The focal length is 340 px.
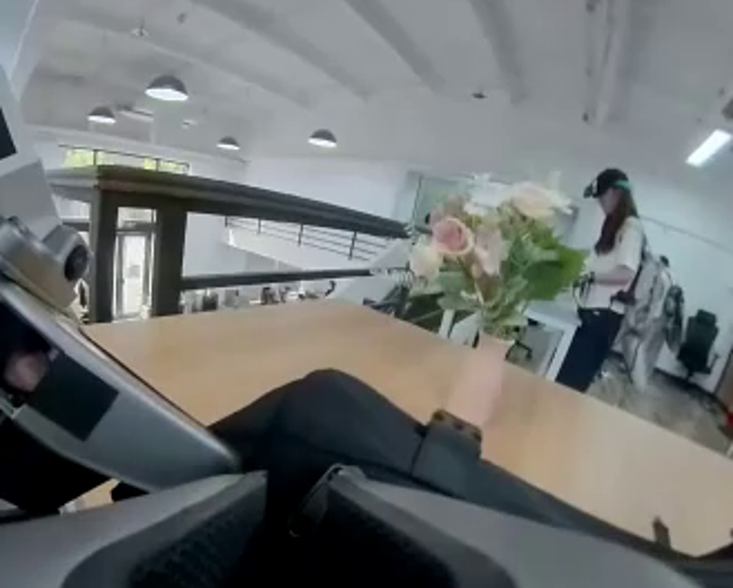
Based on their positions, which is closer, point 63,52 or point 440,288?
point 440,288

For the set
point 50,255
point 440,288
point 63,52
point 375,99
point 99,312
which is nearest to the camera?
point 50,255

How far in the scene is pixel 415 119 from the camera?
5780 millimetres

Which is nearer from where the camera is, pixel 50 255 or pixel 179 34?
pixel 50 255

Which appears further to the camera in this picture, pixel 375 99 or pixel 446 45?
pixel 375 99

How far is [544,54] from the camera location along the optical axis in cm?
380.7

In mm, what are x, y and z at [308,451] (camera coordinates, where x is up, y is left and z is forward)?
(-62, 21, 122)

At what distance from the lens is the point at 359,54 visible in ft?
15.59

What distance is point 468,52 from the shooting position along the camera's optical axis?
429.0 cm

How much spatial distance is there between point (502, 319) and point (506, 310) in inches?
0.43

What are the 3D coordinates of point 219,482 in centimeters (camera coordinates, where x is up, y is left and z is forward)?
(-5.7, 4.2, 8.6)

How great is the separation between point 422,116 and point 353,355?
6.18 metres

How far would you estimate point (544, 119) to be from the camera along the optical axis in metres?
5.16

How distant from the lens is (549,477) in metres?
0.36

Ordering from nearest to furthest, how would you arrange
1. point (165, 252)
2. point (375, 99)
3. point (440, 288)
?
point (440, 288) < point (165, 252) < point (375, 99)

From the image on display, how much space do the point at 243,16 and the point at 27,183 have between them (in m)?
5.33

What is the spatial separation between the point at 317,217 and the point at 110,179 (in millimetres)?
622

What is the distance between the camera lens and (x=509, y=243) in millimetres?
344

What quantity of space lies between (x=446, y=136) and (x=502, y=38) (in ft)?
6.89

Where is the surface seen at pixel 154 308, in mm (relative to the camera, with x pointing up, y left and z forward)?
(-28, 471, 656)

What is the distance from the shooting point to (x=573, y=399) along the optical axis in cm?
63.3

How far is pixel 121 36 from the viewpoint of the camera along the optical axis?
340.4 cm

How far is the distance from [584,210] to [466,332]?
3.49m
